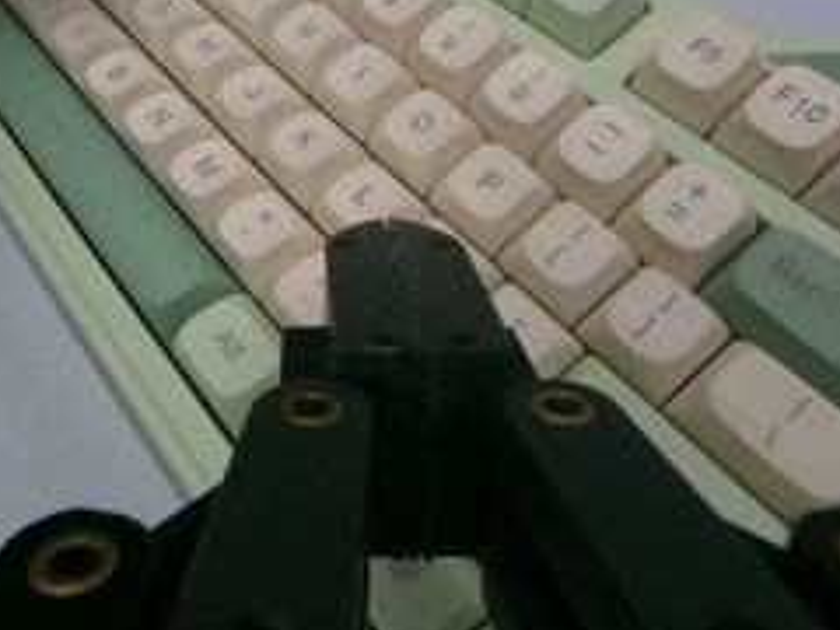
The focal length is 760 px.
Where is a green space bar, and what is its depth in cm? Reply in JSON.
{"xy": [176, 278], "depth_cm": 14.5}
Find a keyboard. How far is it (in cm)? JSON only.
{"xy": [323, 47], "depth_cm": 16.7}
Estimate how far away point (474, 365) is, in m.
0.070
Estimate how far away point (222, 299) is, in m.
0.142
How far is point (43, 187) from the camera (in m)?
0.169
